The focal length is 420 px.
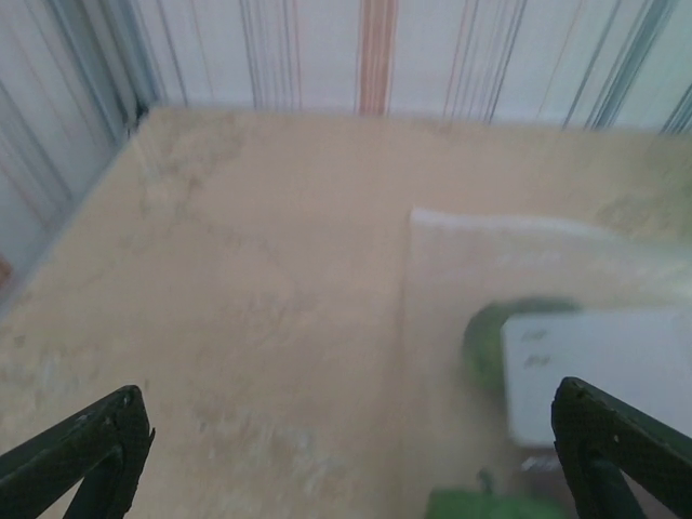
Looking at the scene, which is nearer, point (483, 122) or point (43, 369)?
point (43, 369)

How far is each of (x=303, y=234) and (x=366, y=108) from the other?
0.753ft

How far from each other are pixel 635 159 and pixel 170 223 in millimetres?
447

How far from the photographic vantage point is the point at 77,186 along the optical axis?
17.61 inches

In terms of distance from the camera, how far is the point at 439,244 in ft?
1.108

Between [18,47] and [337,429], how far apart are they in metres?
0.417

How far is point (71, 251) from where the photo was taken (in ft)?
1.089

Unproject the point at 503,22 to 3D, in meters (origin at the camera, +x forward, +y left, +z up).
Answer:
(0.418, -0.162, 0.235)

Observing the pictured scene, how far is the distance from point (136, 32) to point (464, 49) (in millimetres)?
357

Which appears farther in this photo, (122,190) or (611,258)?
(122,190)

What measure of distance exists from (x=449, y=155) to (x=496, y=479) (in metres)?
0.295

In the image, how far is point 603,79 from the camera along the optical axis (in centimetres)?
44.9

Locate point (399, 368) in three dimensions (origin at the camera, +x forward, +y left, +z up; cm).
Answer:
(26.7, -3.7, -7.0)

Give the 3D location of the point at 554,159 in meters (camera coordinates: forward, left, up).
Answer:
(0.416, -0.211, 0.097)

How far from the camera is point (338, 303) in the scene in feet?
0.984

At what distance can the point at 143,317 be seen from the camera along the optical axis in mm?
291

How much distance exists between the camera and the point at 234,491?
0.220m

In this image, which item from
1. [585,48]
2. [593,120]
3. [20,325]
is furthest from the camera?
[593,120]

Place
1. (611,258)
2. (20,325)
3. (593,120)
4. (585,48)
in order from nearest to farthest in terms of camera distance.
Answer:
(20,325) → (611,258) → (585,48) → (593,120)

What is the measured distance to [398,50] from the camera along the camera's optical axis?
17.62 inches

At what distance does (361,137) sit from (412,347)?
24.7 cm

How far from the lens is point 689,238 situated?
0.344 meters
